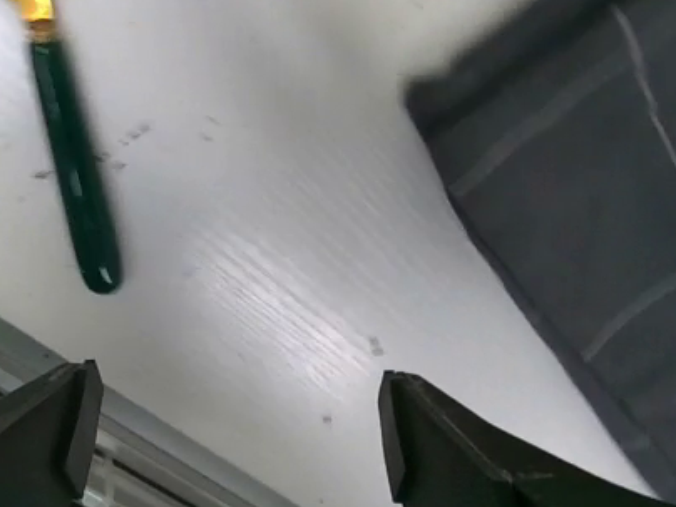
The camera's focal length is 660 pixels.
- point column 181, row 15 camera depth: 0.182 m.
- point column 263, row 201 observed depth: 0.213 m.
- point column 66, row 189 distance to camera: 0.192 m.
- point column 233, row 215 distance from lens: 0.214 m.
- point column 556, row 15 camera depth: 0.193 m.
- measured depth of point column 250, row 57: 0.191 m.
